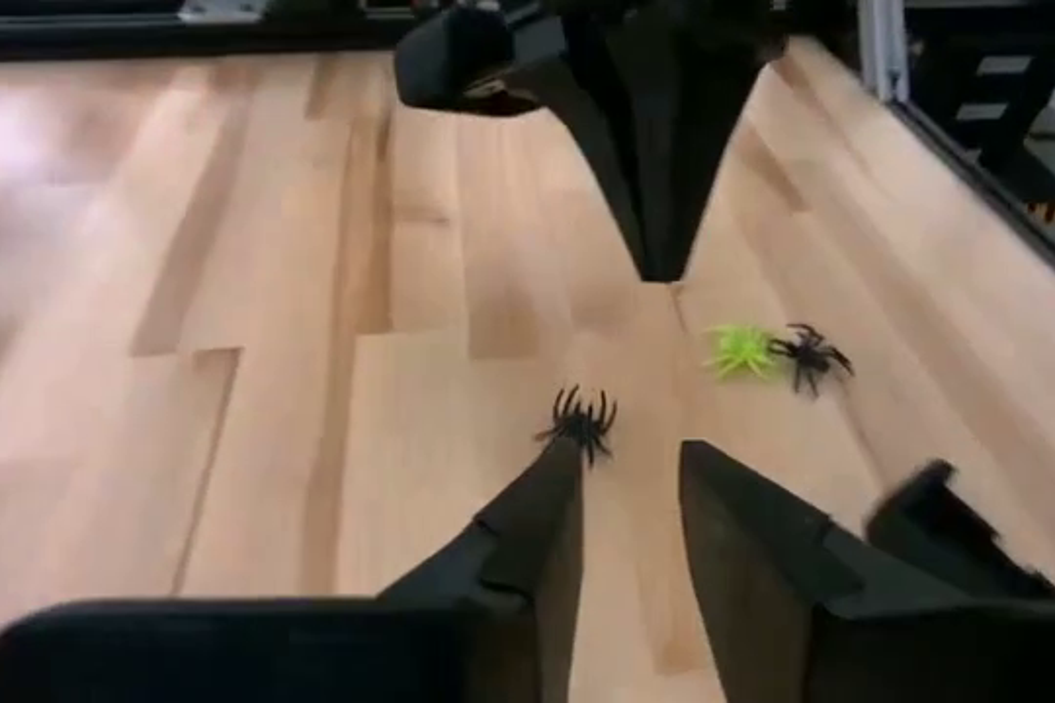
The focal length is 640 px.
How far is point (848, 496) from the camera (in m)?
0.211
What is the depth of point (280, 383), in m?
0.235
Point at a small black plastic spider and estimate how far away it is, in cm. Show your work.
Pixel: (581, 422)
Endpoints: (553, 406), (607, 433)
Size in pixels = √((607 - 553)² + (433 - 406)²) = 60 px
Real size ≈ 2.2 cm
Distance from the camera = focal length · real size / size in pixels = 640 · 2.2 / 60 = 23.5 cm
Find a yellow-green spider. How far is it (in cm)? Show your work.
Pixel: (741, 340)
Endpoints: (714, 351), (770, 351)
Size in pixels = 770 - 714 = 56 px
Real size ≈ 2.3 cm
Distance from the camera = focal length · real size / size in pixels = 640 · 2.3 / 56 = 26.3 cm
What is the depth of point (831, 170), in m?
0.350
